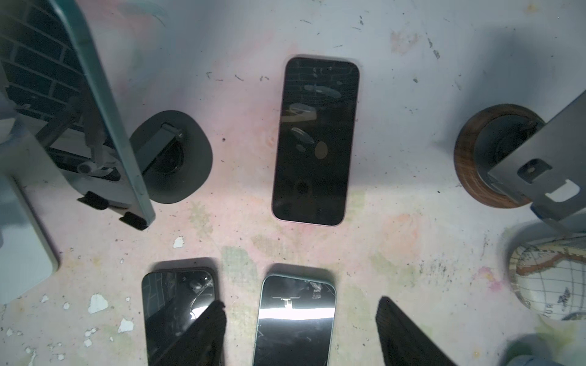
- How wide does the dark phone near [320, 89] measure, in m? Number only.
= 0.069
- Tell me the distance from the viewpoint to the dark phone near [320, 89]. In m, please. Number only.
= 0.195
